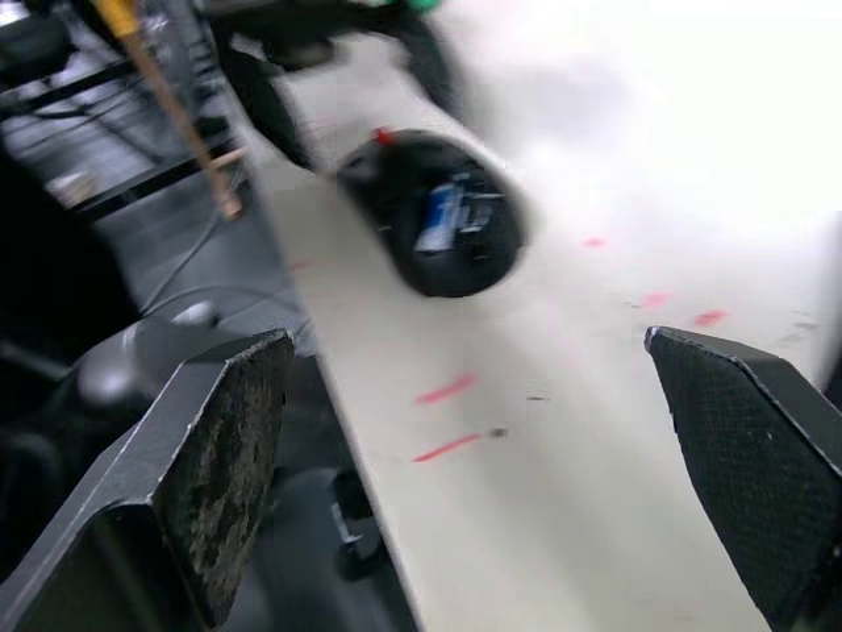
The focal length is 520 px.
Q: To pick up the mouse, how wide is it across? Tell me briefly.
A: I'd estimate 5.6 cm.
